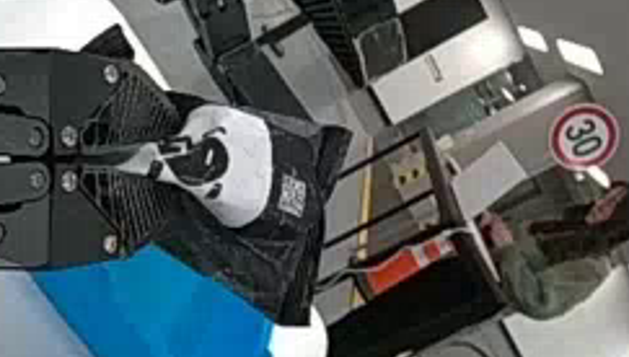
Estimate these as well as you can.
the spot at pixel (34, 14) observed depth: 0.6 m
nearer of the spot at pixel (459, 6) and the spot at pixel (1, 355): the spot at pixel (1, 355)
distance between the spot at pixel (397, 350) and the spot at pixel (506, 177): 0.7 m
